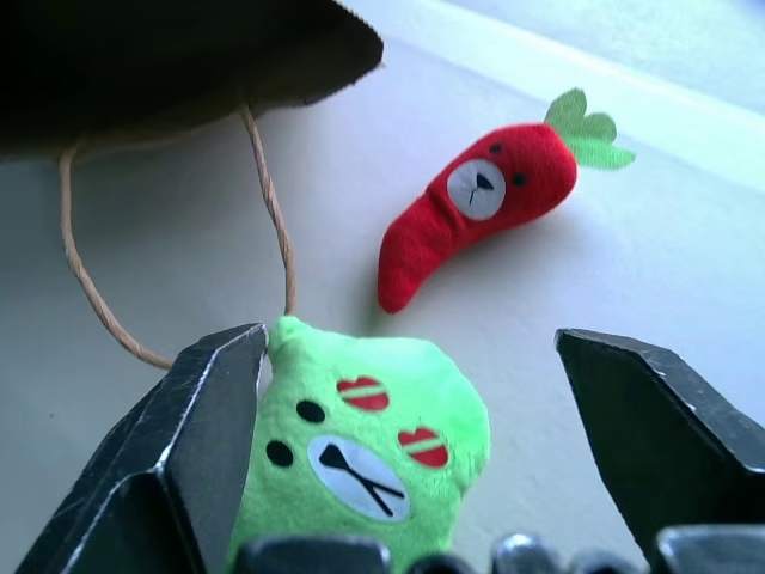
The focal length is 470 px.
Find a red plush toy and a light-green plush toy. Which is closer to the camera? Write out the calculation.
Red plush toy: at (516, 172), depth ≈ 17.5 cm
Light-green plush toy: at (371, 439), depth ≈ 12.3 cm
Comparison: 12.3 < 17.5
Answer: light-green plush toy
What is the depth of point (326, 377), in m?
0.127
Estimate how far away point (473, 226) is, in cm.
17.6
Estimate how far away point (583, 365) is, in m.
0.094
